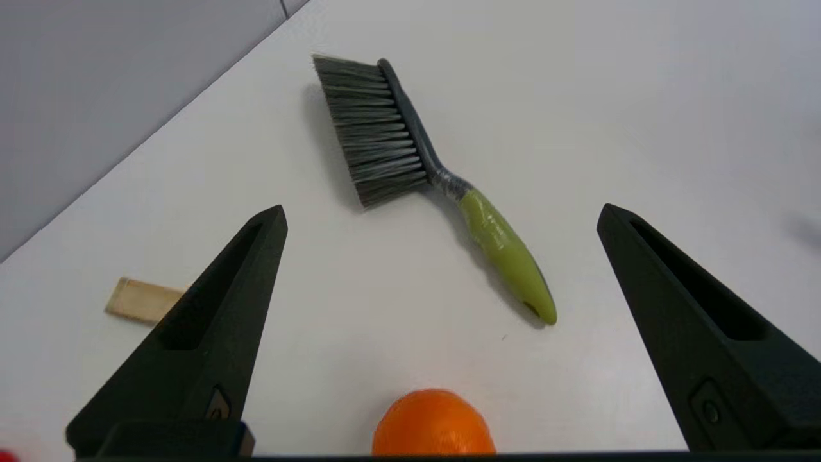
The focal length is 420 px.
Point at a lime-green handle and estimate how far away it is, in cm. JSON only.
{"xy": [497, 239], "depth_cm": 30.7}
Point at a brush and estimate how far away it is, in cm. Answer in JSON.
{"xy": [392, 159], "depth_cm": 33.3}
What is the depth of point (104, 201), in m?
0.390
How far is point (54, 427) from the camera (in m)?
0.311
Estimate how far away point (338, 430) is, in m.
0.292
